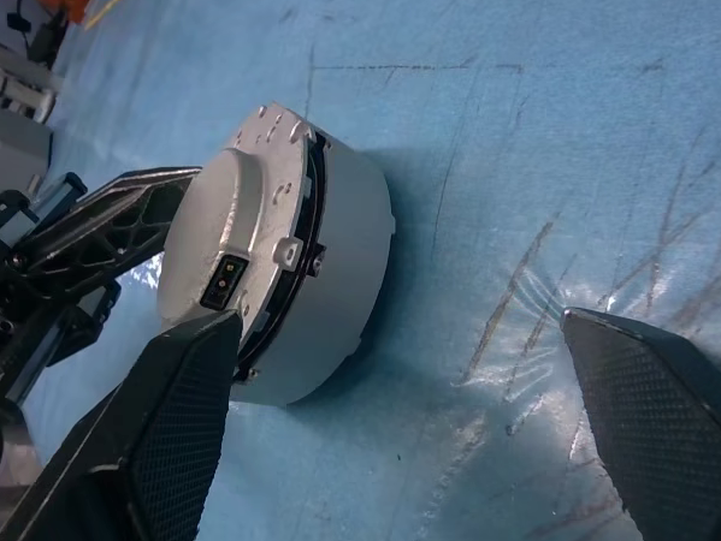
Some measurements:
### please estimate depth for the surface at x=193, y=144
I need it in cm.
29.2 cm

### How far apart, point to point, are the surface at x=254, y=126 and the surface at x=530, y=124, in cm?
8.1 cm

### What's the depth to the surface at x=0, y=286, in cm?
16.4 cm

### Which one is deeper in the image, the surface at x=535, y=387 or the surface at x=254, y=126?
the surface at x=254, y=126

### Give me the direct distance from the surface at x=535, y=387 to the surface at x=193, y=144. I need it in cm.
25.6 cm

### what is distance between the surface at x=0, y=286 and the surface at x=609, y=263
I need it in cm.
19.3 cm

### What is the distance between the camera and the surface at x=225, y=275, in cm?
12.4 cm

